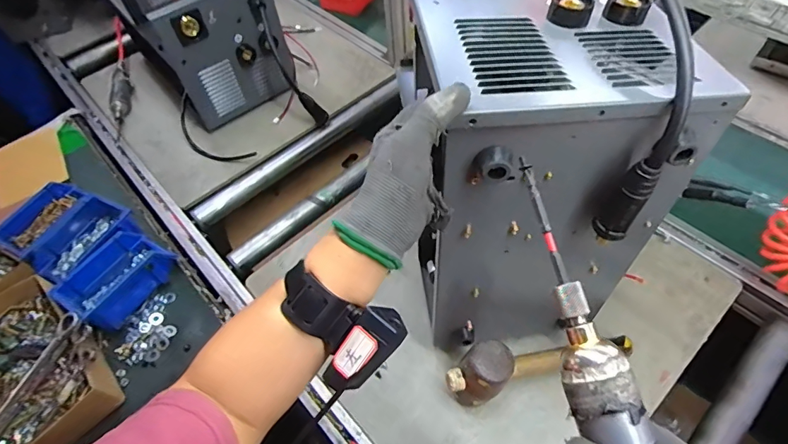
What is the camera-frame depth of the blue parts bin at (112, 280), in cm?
72.3
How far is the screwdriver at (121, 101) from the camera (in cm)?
106.8
